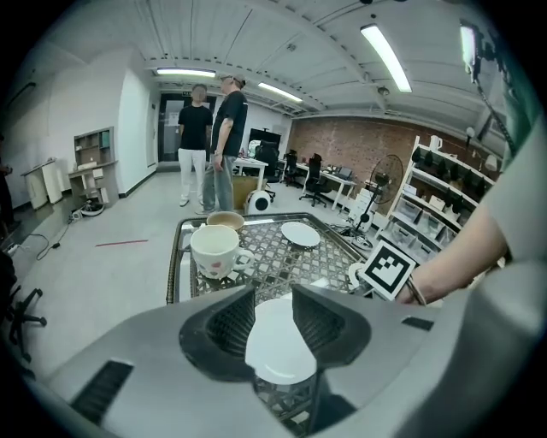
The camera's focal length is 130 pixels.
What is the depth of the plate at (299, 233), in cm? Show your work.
True size: about 16.0 cm
Edges: (281, 226), (319, 242)
Size in the image = sqrt((319 - 281)^2 + (242 - 226)^2) = 41 px
Distance = focal length * true size / size in the image = 130 * 16.0 / 41 = 50.7 cm
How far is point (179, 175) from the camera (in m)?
3.237
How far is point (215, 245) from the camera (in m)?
0.304
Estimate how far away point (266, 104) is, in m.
3.592
